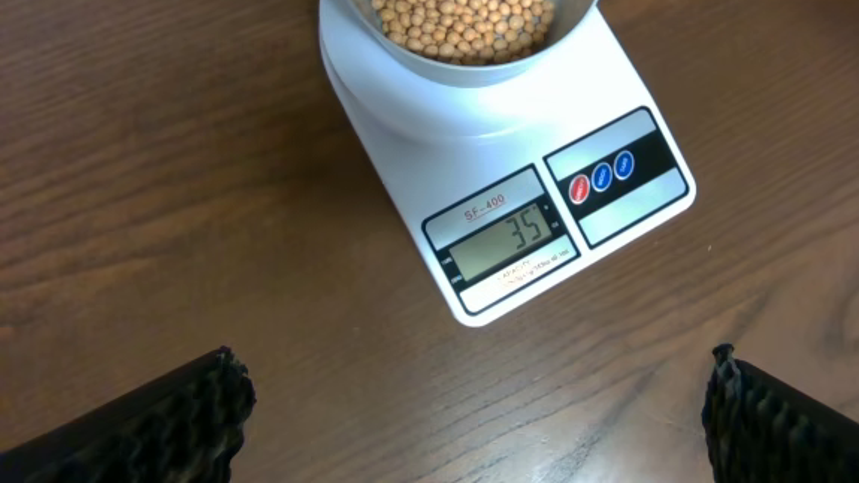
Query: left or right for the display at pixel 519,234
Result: right
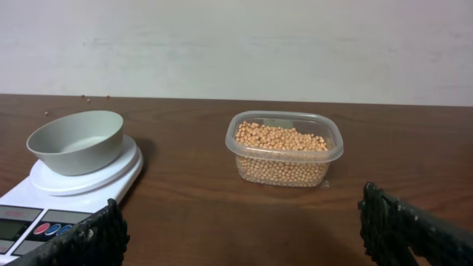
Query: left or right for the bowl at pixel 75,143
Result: left
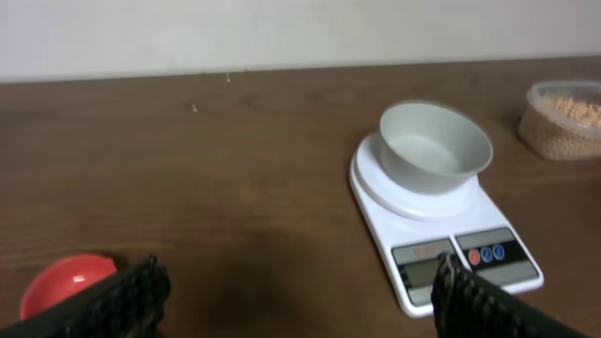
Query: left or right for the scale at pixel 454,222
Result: right
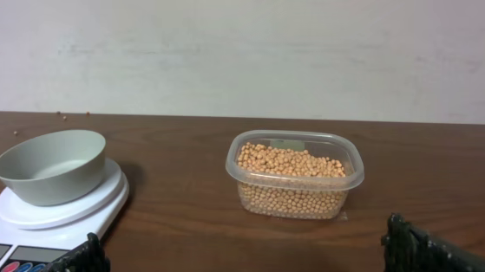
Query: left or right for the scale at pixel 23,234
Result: left
